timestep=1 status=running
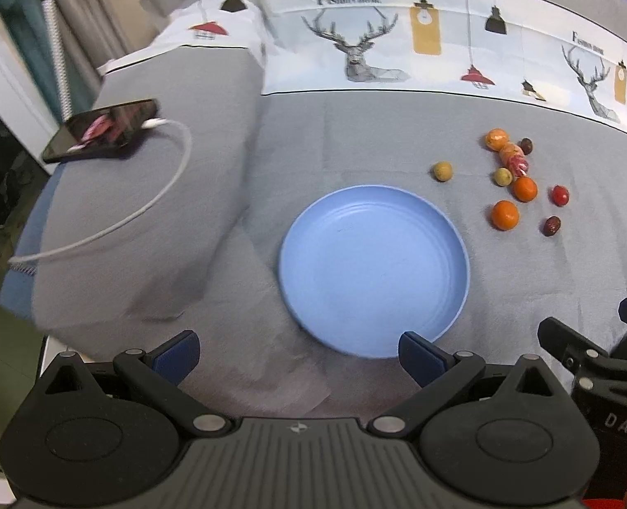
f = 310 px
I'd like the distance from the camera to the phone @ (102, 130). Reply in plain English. That's 0.242 m.
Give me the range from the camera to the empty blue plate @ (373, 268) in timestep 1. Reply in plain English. The empty blue plate @ (373, 268) in timestep 1 sits about 0.324 m away.
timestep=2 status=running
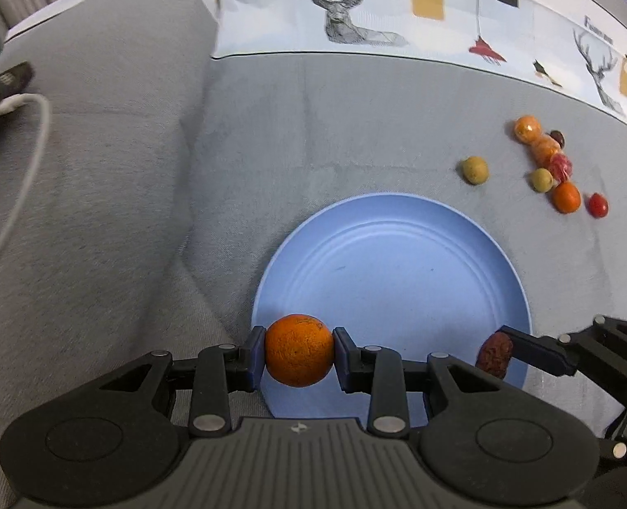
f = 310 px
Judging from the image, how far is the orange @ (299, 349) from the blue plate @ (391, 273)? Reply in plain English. It comes to 0.111 m.
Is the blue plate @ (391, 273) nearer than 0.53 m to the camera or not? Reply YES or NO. YES.
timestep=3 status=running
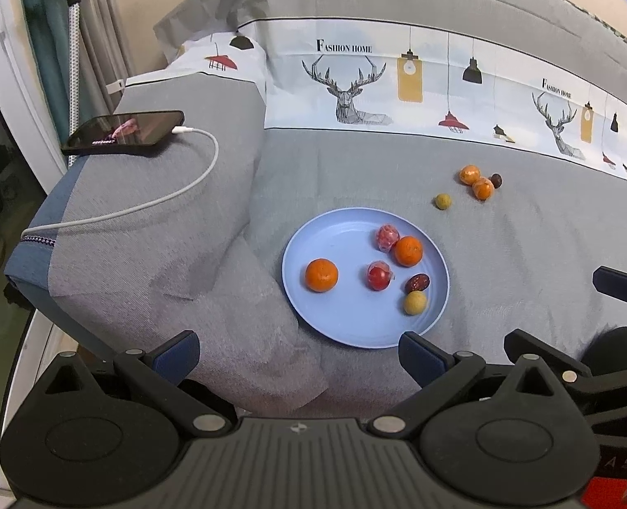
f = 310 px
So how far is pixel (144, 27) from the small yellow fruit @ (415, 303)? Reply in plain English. Looks like 1.065 m.
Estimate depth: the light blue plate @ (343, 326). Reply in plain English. 0.324 m from the camera.
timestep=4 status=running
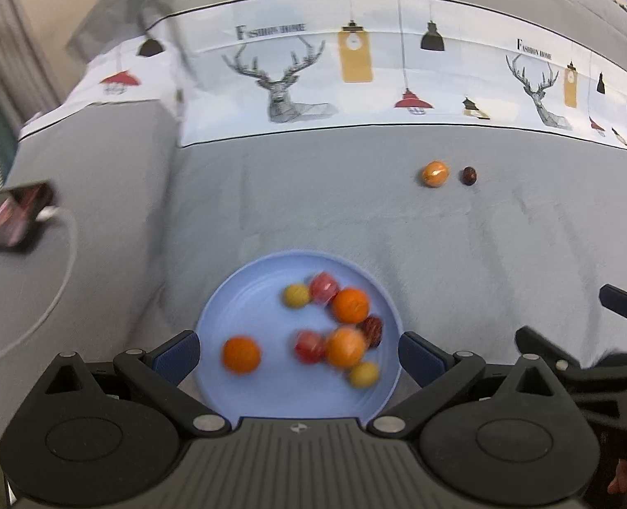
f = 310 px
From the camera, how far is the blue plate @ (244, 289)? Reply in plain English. I'd say 0.315 m.
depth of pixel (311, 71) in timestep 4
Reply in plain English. 0.509 m, roughly.
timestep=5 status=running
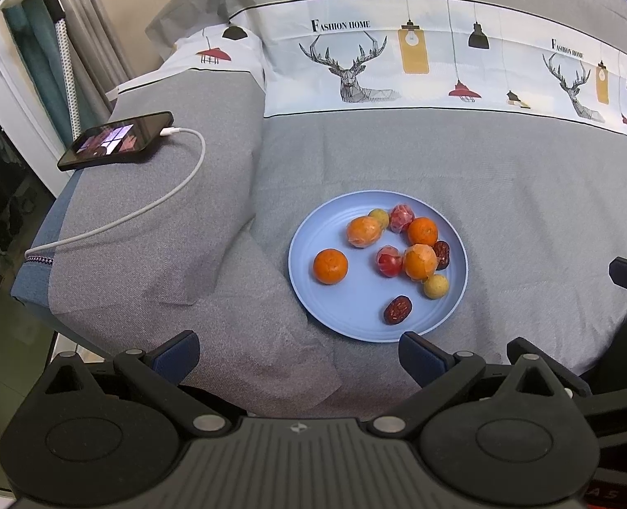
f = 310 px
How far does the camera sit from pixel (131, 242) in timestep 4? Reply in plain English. Looks like 0.257 m.
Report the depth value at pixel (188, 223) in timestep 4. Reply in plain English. Close to 0.382 m.
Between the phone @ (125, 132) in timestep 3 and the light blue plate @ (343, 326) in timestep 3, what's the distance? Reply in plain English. About 0.330 m apart.
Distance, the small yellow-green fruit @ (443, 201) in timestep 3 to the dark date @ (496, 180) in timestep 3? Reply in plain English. It's about 0.151 m.
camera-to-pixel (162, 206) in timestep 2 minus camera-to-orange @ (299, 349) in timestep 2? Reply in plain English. That's about 0.030 m.
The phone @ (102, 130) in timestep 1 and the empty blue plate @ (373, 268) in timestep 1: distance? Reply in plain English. 0.326 m
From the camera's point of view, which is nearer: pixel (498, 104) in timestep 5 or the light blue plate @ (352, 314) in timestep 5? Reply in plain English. Closer: the light blue plate @ (352, 314) in timestep 5
